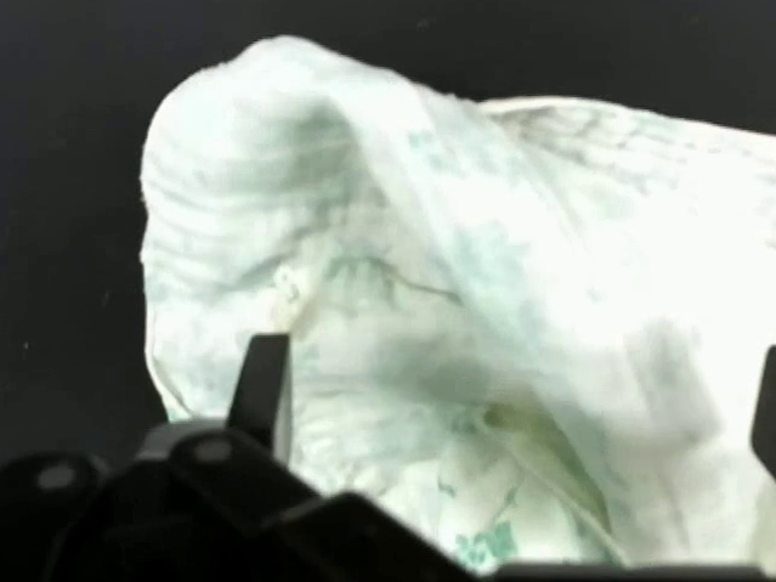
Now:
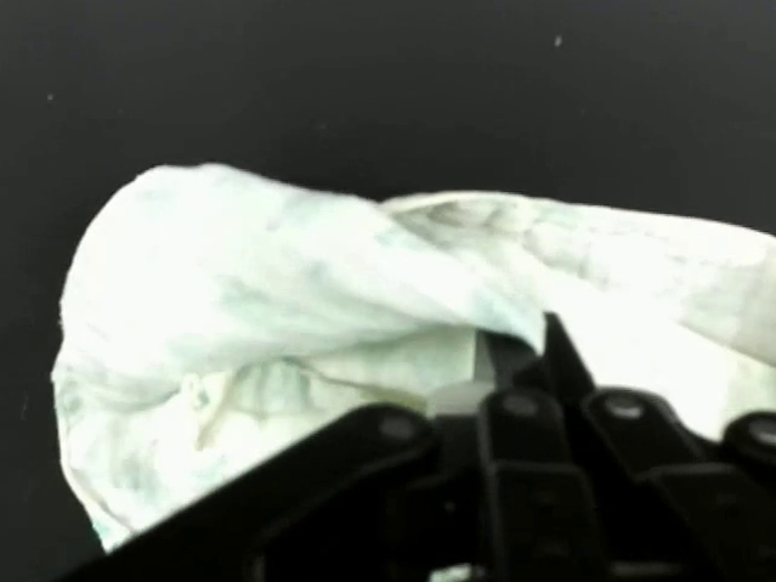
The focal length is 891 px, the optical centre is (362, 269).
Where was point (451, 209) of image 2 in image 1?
[547, 115]
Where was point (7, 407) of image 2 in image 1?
[89, 294]
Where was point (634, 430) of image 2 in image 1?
on the gripper
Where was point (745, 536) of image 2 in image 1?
on the gripper
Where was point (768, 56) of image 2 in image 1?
out of view
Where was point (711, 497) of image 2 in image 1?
on the gripper
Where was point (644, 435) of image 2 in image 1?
on the gripper
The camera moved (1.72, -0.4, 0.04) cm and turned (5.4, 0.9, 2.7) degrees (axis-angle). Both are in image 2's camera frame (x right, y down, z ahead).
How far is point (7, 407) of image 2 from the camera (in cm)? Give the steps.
In image 1: (89, 294)
Lens distortion: small
Without the rotation = (89, 294) rotated by (-5.4, -0.9, -2.7) degrees = (75, 392)
Disparity in x = 75 - 7 = 68 px
Pixels from centre = 75 - 362 = -287 px
Depth = (focal length × move right - pixels from centre × move ahead) / disparity = (891 × 1.72 - (-287) × 0.04) / 68 = (1532.52 - (-11.48)) / 68 = 1544 / 68 = 22.7 cm
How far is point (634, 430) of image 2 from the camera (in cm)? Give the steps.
In image 1: it moves with the camera, so can't triangulate
Depth ≈ 12.1 cm
